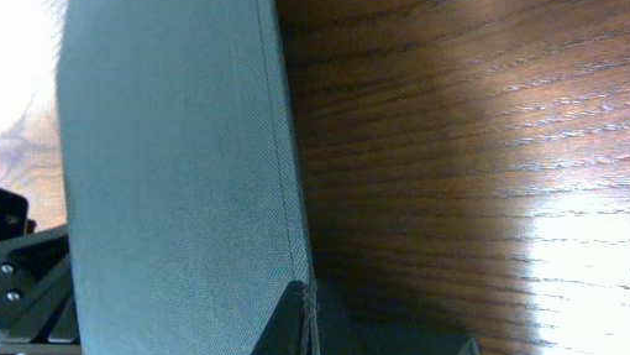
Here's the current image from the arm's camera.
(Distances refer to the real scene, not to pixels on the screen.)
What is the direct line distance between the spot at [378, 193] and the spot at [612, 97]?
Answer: ~8.4 centimetres.
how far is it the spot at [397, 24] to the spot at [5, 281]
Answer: ~26.3 centimetres.
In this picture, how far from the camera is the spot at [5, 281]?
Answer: ~23.7 centimetres.
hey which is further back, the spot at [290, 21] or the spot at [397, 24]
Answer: The spot at [290, 21].
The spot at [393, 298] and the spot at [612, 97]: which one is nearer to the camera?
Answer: The spot at [612, 97].
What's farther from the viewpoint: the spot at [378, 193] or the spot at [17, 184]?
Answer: The spot at [17, 184].
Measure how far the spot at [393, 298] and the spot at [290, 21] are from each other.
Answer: ~12.8 centimetres.
